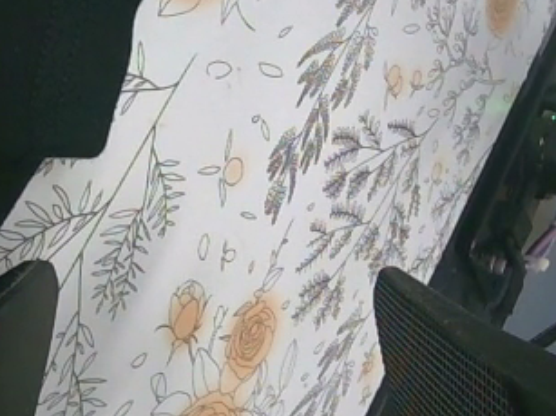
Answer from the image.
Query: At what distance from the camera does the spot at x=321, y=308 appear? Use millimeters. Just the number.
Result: 289
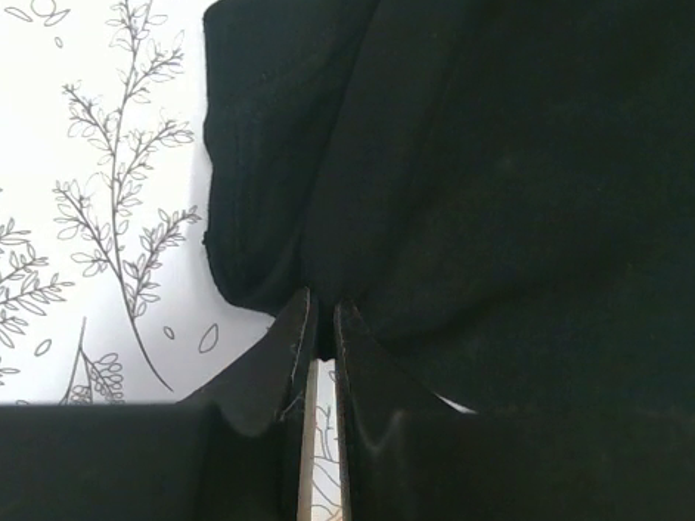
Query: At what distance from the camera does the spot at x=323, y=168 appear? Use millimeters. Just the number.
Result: 159
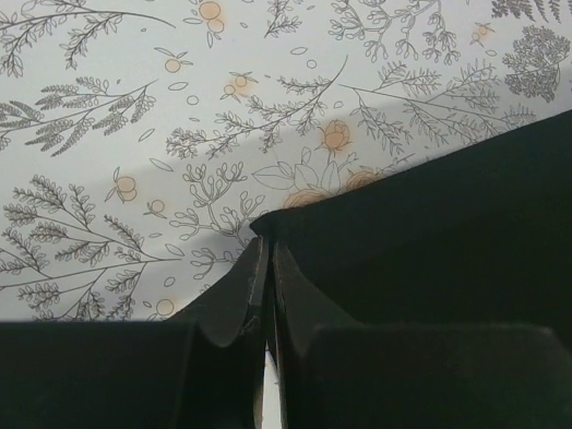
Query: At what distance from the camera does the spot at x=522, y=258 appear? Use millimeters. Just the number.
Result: 273
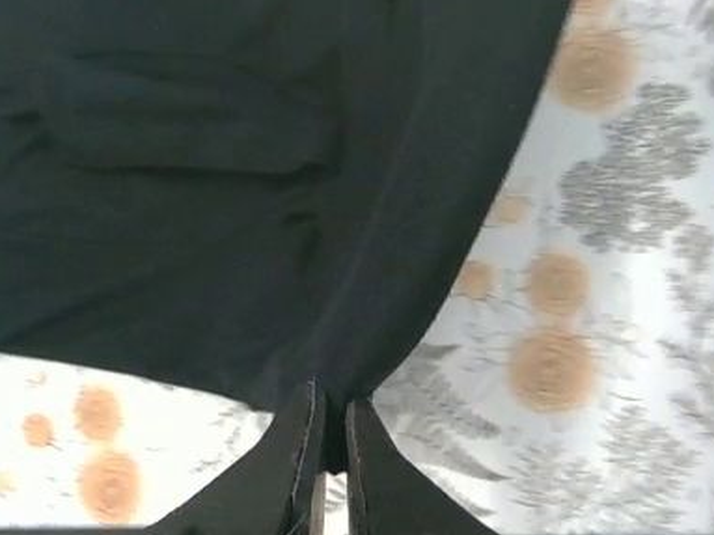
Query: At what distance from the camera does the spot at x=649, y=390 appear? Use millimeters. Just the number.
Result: 337
